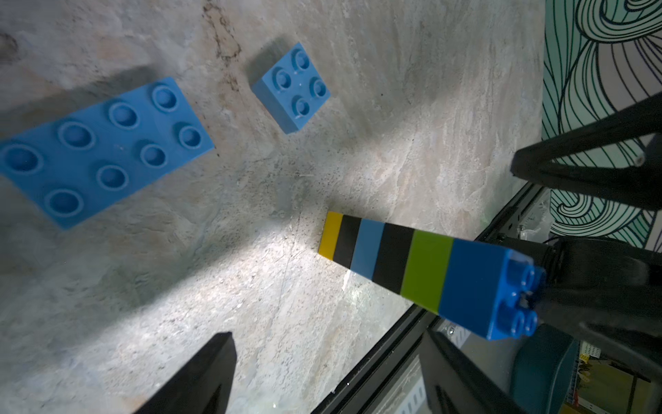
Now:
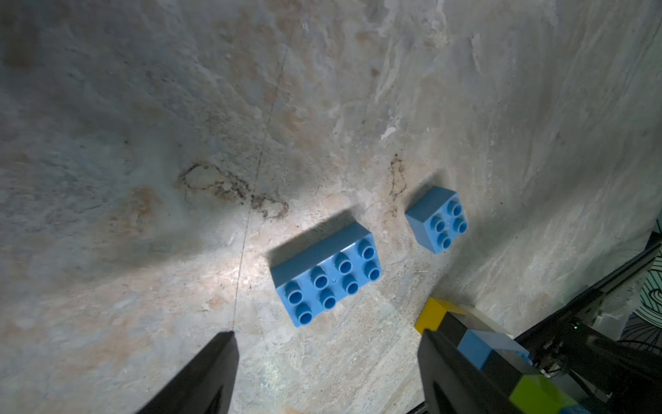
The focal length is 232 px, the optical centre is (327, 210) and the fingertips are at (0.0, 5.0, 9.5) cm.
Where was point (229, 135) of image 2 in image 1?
out of view
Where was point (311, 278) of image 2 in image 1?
[53, 129]
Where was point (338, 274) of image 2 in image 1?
[114, 129]
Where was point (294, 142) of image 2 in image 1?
out of view
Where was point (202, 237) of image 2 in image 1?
out of view
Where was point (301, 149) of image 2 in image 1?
out of view
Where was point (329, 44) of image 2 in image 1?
out of view
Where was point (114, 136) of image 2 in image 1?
out of view
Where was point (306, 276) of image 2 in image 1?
[43, 129]
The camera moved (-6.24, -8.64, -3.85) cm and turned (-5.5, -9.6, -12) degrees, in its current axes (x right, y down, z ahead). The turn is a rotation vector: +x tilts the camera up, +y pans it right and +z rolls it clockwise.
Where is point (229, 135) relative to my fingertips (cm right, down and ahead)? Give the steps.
Same point in image 1: out of view, so can't triangulate
Depth by eye ≈ 11.2 cm
Right of the camera ≈ -4.7 cm
Down from the camera ≈ -3.4 cm
Offset = (right, down, depth) - fingertips = (-4.7, -3.4, 11.2) - (0.0, 5.0, 9.5) = (-4.7, -8.4, 1.7) cm
Between the fingers? no
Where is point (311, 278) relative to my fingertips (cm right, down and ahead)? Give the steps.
Same point in image 1: (53, 129)
Lens distortion: small
Without the rotation = (53, 129) rotated by (5.5, 9.6, 12) degrees = (143, 72)
Parallax in y = 72 - 278 = -206 px
Pixels from centre = 72 - 210 = -138 px
Depth = (focal length * move down - pixels from centre * move ahead) / parallax = (232 * (-8.64) - (-138) * (-3.85)) / (-206) = (-2004.48 - 531.3) / (-206) = -2535.78 / (-206) = 12.3 cm
Right of the camera ≈ -0.8 cm
Down from the camera ≈ 3.3 cm
Offset = (right, down, depth) - fingertips = (-0.8, 3.3, 12.3) - (0.0, 5.0, 9.5) = (-0.8, -1.7, 2.8) cm
Between the fingers? no
